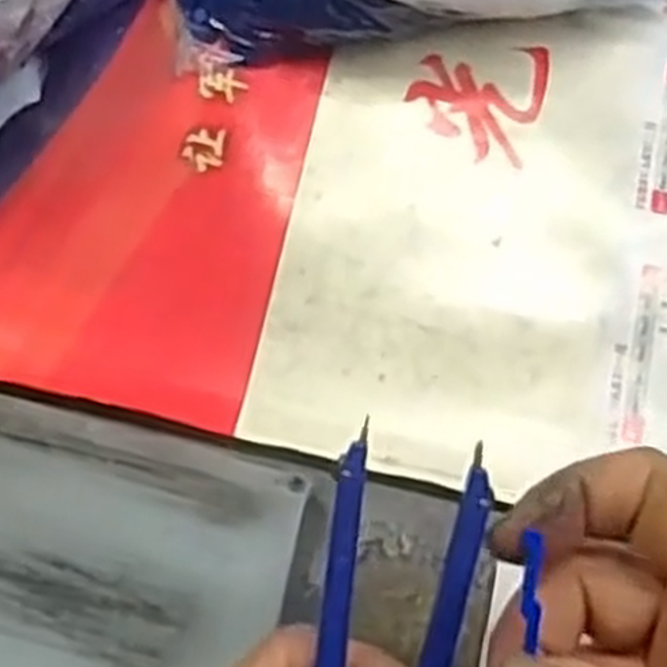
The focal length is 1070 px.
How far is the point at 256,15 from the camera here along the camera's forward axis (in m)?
0.384

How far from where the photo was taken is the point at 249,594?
0.358m

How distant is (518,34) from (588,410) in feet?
0.470

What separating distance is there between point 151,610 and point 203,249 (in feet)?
0.391

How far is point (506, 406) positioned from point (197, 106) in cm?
15.6

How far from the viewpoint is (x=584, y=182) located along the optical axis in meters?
0.387

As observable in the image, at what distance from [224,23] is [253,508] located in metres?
0.173

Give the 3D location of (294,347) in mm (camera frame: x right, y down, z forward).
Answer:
(-14, 4, 376)

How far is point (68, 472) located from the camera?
1.196ft

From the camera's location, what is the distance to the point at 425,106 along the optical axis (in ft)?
1.294

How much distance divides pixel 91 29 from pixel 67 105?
1.25 inches

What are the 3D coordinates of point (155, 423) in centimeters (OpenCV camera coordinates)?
(-6.0, 2.9, 37.0)

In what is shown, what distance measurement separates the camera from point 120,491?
1.194 ft

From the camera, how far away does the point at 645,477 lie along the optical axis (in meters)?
0.263

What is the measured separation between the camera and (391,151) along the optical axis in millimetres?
391

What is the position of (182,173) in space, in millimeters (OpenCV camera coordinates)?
(-55, -59, 389)

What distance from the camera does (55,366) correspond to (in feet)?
1.225

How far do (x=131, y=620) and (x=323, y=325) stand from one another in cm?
11.2
